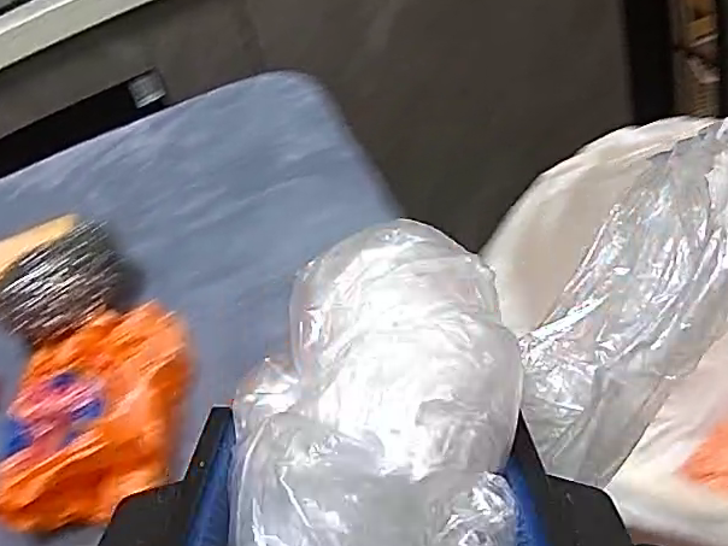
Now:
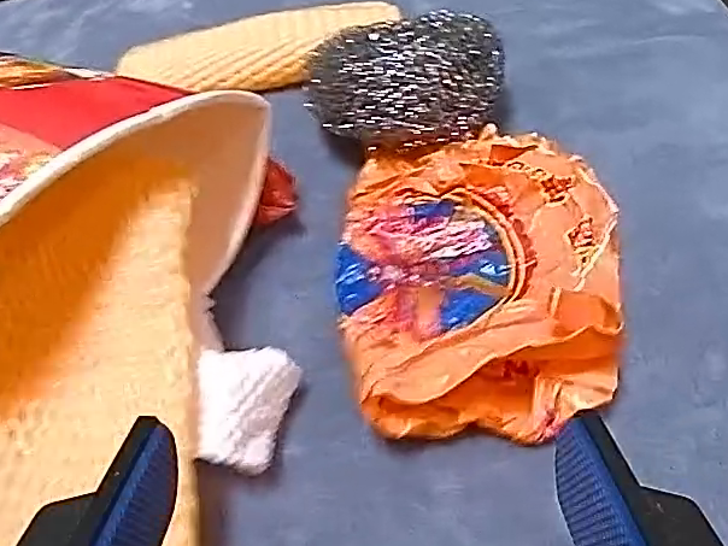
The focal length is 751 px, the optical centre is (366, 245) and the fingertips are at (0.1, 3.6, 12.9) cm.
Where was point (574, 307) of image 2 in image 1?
[106, 432]
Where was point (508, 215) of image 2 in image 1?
[106, 371]
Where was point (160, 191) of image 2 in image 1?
out of view
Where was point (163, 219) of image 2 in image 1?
out of view
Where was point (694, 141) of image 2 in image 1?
[271, 276]
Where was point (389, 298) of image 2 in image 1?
[35, 443]
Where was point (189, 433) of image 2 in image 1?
out of view
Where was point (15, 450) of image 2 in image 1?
out of view
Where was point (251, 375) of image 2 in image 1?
out of view
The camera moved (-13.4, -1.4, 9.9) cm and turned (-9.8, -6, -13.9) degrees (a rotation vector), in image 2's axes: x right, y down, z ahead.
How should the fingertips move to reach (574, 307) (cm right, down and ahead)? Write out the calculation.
Same point in image 1: (106, 432)
Lens distortion: too large to triangulate
Estimated depth ≈ 19.0 cm
Right of the camera = (x − centre x) × depth / focal length = (574 − 366) × 19.0 / 751 = 5.3 cm
Down from the camera = (y − centre y) × depth / focal length = (307 − 245) × 19.0 / 751 = 1.6 cm
Offset = (right, down, depth) − fingertips = (5.3, 1.6, 19.0) − (0.1, 3.6, 12.9) = (5.2, -2.0, 6.1) cm
Between the fingers? no
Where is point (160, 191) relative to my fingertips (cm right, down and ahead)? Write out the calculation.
Same point in image 1: out of view, so can't triangulate
Estimated depth ≈ 20.6 cm
Right of the camera ≈ -5.8 cm
Down from the camera ≈ -1.5 cm
Offset = (right, down, depth) − fingertips = (-5.8, -1.5, 20.6) − (0.1, 3.6, 12.9) = (-5.9, -5.1, 7.7) cm
Between the fingers? no
